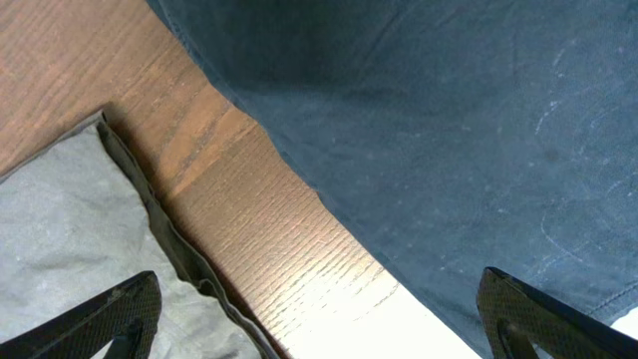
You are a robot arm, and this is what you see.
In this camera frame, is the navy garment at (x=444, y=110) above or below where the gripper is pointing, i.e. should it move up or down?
up

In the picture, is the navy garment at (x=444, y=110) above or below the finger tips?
above

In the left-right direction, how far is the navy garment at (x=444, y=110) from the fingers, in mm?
right: 87mm

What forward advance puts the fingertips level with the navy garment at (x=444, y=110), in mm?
approximately 150mm

